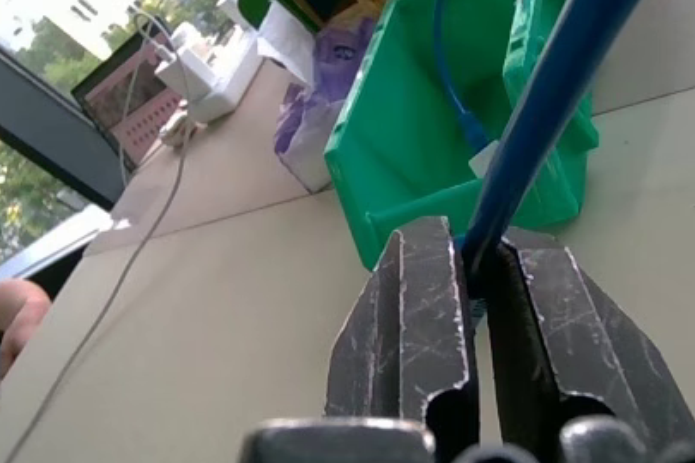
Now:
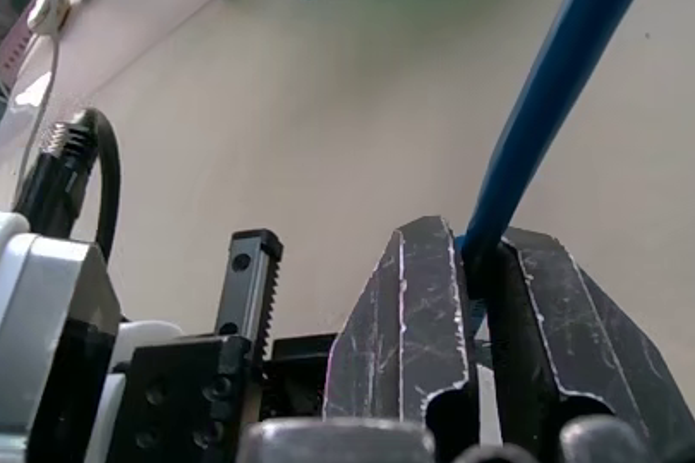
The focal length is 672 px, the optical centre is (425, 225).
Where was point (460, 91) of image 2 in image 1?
hidden
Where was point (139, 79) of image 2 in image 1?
[235, 234]
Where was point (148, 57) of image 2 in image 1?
[247, 216]
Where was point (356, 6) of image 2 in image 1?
hidden
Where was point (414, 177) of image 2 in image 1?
hidden
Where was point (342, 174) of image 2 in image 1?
hidden
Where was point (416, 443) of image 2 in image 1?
on the gripper
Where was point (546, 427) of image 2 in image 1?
on the gripper
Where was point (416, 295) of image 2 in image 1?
on the gripper
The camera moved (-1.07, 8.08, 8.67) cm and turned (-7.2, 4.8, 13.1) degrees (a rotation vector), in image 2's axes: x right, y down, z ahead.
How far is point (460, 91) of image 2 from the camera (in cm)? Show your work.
Match in image 1: hidden, so can't triangulate
Depth ≈ 22.6 cm
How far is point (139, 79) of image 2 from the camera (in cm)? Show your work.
Match in image 1: (235, 234)
Lens distortion: small
Corrected for the turn = (235, 234) rotated by (7.2, -4.8, -13.1) degrees = (170, 200)
Disparity in y = 200 - 79 = 121 px
Pixels from centre = 200 - 225 = -25 px
Depth = (focal length * move down - pixels from centre * move ahead) / disparity = (672 * 8.08 - (-25) * 8.67) / 121 = (5429.76 - (-216.75)) / 121 = 5646.51 / 121 = 46.7 cm
